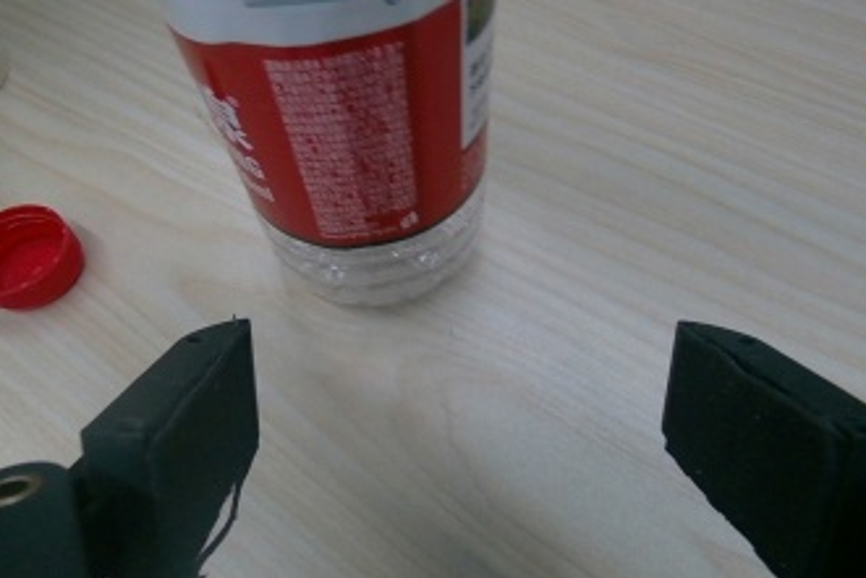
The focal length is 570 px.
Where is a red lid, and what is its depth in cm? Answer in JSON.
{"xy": [19, 255], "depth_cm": 17.7}
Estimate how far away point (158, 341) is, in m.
0.164
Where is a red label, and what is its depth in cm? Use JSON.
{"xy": [336, 113], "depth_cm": 9.9}
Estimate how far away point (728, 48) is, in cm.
21.9
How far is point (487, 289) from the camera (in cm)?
16.9
